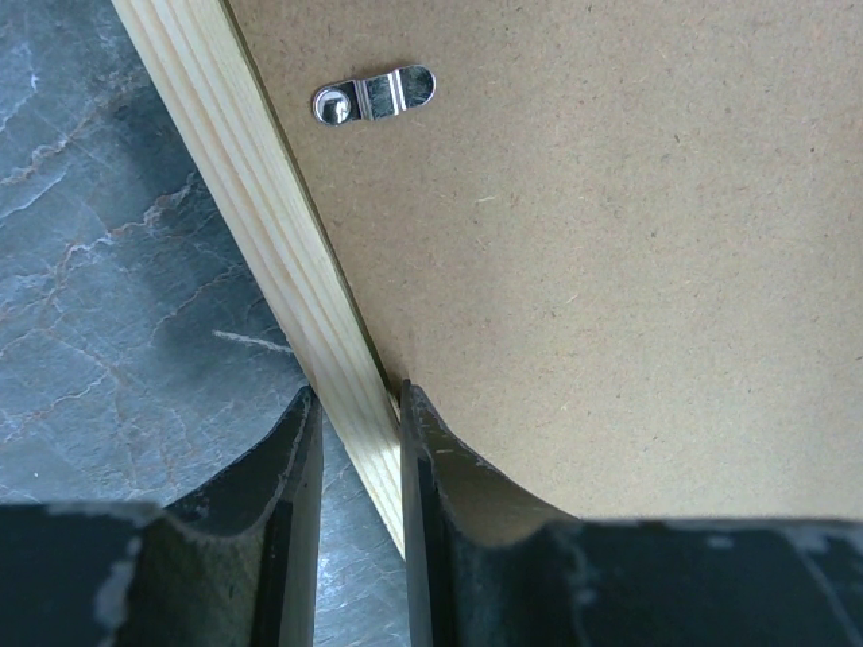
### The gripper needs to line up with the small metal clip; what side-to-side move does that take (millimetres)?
right by 4

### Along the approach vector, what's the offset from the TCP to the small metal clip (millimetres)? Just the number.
28

